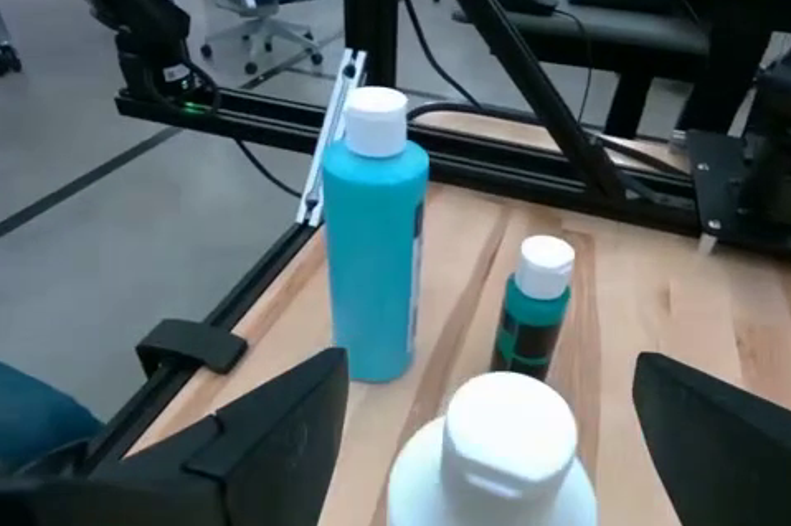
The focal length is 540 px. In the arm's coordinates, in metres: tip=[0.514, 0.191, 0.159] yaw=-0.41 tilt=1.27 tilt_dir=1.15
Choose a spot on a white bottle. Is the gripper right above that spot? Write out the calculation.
White bottle: at (502, 427)
Going straight down, the gripper lands at: (491, 391)
Gap right in the image ≈ 0.002 m
Gap up in the image ≈ -0.009 m
Image right, in the arm's axes = (cos(yaw), sin(yaw)) = (cos(-0.41), sin(-0.41)) = (0.917, -0.399)
Image up, in the arm's axes = (-sin(yaw), cos(yaw)) = (0.399, 0.917)
Move = gap right · image right + gap up · image up = 0.002 · (0.917, -0.399) + (-0.009) · (0.399, 0.917) = (-0.002, -0.009) m
New position = tip + move = (0.514, 0.191) + (-0.002, -0.009) = (0.512, 0.182) m
Length of the move = √((-0.002)² + (-0.009)²) = 0.009 m
Lined up (within 0.02 m)? 0.009 < 0.02, so yes
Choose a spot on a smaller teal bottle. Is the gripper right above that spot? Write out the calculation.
Smaller teal bottle: at (539, 281)
Going straight down, the gripper lands at: (491, 391)
Gap right in the image ≈ 0.041 m
Gap up in the image ≈ 0.134 m
Image right, in the arm's axes = (cos(yaw), sin(yaw)) = (cos(-0.41), sin(-0.41)) = (0.917, -0.399)
Image up, in the arm's axes = (-sin(yaw), cos(yaw)) = (0.399, 0.917)
Move = gap right · image right + gap up · image up = 0.041 · (0.917, -0.399) + 0.134 · (0.399, 0.917) = (0.091, 0.107) m
New position = tip + move = (0.514, 0.191) + (0.091, 0.107) = (0.605, 0.298) m
Length of the move = √(0.091² + 0.107²) = 0.140 m
Lined up (within 0.02 m)? 0.140 ≥ 0.02, so no
